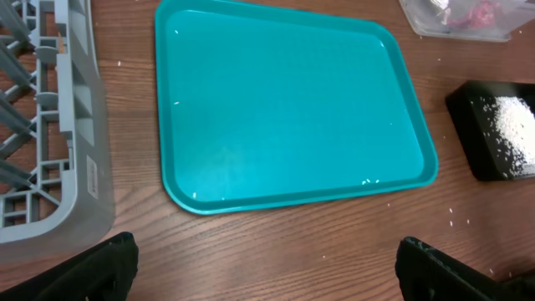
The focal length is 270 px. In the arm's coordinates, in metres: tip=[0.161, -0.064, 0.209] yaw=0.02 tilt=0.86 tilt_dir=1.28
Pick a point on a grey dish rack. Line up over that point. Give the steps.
Grey dish rack: at (34, 234)
Going straight down, the gripper lands at: (197, 249)
Error right in the image ≈ -0.112 m
Error up in the image ≈ 0.007 m
Image right, in the arm's axes = (cos(yaw), sin(yaw)) = (cos(0.02), sin(0.02)) = (1.000, 0.020)
Image up, in the arm's axes = (-sin(yaw), cos(yaw)) = (-0.020, 1.000)
Move = error right · image right + error up · image up = -0.112 · (1.000, 0.020) + 0.007 · (-0.020, 1.000) = (-0.112, 0.005) m
Goal = tip + move = (0.161, -0.064) + (-0.112, 0.005) = (0.049, -0.059) m
Distance to move = √((-0.112)² + 0.005²) = 0.112 m
Lined up already (within 0.02 m)? 0.112 ≥ 0.02, so no
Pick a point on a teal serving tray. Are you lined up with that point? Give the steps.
Teal serving tray: at (294, 128)
Going straight down, the gripper lands at: (197, 249)
Error right in the image ≈ 0.116 m
Error up in the image ≈ 0.160 m
Image right, in the arm's axes = (cos(yaw), sin(yaw)) = (cos(0.02), sin(0.02)) = (1.000, 0.020)
Image up, in the arm's axes = (-sin(yaw), cos(yaw)) = (-0.020, 1.000)
Move = error right · image right + error up · image up = 0.116 · (1.000, 0.020) + 0.160 · (-0.020, 1.000) = (0.113, 0.162) m
Goal = tip + move = (0.161, -0.064) + (0.113, 0.162) = (0.274, 0.098) m
Distance to move = √(0.113² + 0.162²) = 0.198 m
Lined up (within 0.02 m)? 0.198 ≥ 0.02, so no
